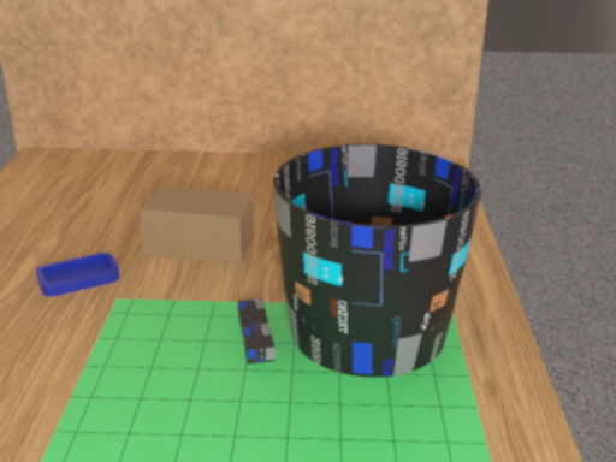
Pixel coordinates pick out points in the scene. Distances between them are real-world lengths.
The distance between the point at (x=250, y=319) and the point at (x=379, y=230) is 22 cm.
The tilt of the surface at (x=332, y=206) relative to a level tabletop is 85 deg.
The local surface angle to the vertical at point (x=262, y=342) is 89 deg.
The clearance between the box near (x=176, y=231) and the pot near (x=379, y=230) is 11 cm.
